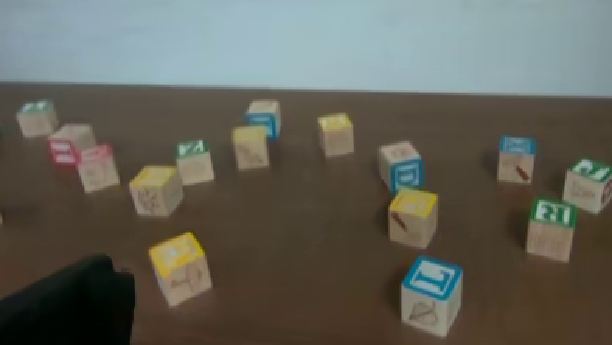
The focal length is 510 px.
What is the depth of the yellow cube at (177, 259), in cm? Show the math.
Real span: about 4.2 cm
Endpoints: (170, 239), (192, 295)
Apparent span = sqrt((192 - 170)^2 + (295 - 239)^2) = 60 px
Distance = focal length * real span / apparent span = 510 * 4.2 / 60 = 35.7 cm
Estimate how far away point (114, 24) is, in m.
0.685
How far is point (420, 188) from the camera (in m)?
0.462
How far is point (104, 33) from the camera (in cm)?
69.3
